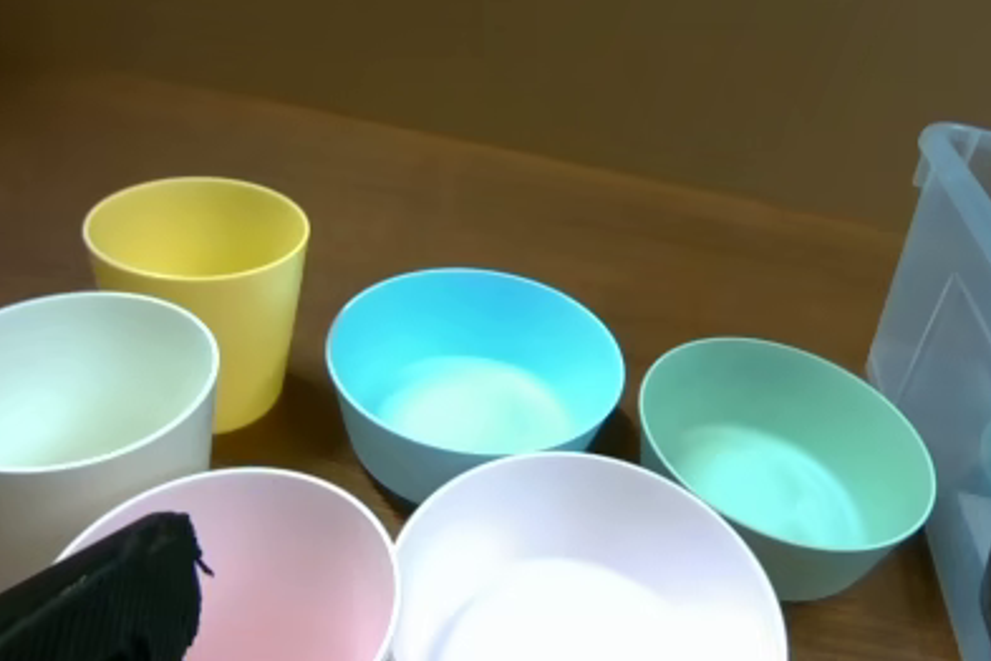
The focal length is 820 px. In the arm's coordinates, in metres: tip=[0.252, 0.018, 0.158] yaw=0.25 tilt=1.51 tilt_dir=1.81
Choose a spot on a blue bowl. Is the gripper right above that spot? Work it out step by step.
Blue bowl: at (475, 362)
Where the gripper would land: below the image
Gap right in the image ≈ -0.026 m
Gap up in the image ≈ 0.247 m
Image right, in the arm's axes = (cos(yaw), sin(yaw)) = (cos(0.25), sin(0.25)) = (0.969, 0.247)
Image up, in the arm's axes = (-sin(yaw), cos(yaw)) = (-0.247, 0.969)
Move = gap right × image right + gap up × image up = -0.026 × (0.969, 0.247) + 0.247 × (-0.247, 0.969) = (-0.086, 0.233) m
Target = tip + move = (0.252, 0.018) + (-0.086, 0.233) = (0.166, 0.251) m
Distance to move = √((-0.086)² + 0.233²) = 0.248 m
Lined up (within 0.02 m)? 0.248 ≥ 0.02, so no
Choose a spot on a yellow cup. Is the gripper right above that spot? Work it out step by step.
Yellow cup: at (195, 238)
Where the gripper would land: below the image
Gap right in the image ≈ -0.145 m
Gap up in the image ≈ 0.228 m
Image right, in the arm's axes = (cos(yaw), sin(yaw)) = (cos(0.25), sin(0.25)) = (0.969, 0.247)
Image up, in the arm's axes = (-sin(yaw), cos(yaw)) = (-0.247, 0.969)
Move = gap right × image right + gap up × image up = -0.145 × (0.969, 0.247) + 0.228 × (-0.247, 0.969) = (-0.197, 0.185) m
Target = tip + move = (0.252, 0.018) + (-0.197, 0.185) = (0.055, 0.203) m
Distance to move = √((-0.197)² + 0.185²) = 0.270 m
Lined up (within 0.02 m)? 0.270 ≥ 0.02, so no
